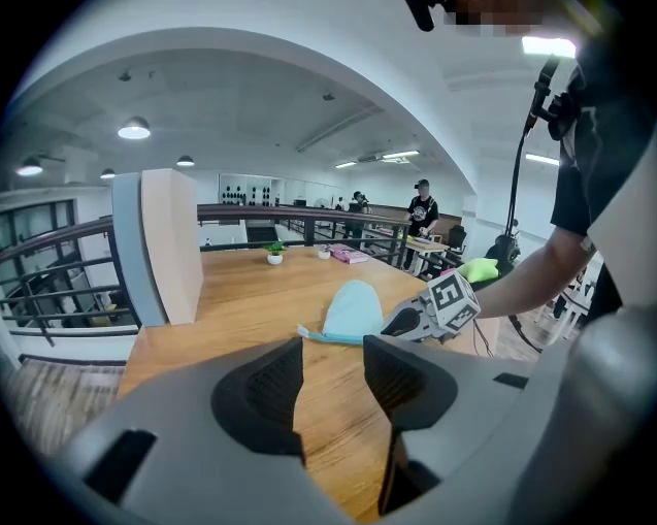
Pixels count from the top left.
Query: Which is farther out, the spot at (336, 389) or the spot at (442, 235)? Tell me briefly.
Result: The spot at (442, 235) is further.
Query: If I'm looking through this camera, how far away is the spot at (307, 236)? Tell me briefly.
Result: The spot at (307, 236) sits about 1.101 meters away.
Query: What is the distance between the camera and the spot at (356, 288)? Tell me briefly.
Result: The spot at (356, 288) sits about 0.412 meters away.
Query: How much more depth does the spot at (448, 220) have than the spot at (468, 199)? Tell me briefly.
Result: 0.674 meters.
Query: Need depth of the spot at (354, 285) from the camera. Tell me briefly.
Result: 0.419 meters, roughly.
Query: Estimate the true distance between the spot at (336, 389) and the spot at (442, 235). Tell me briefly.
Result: My estimate is 5.528 meters.
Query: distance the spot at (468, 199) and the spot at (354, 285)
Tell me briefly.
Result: Somewhere around 5.315 meters.
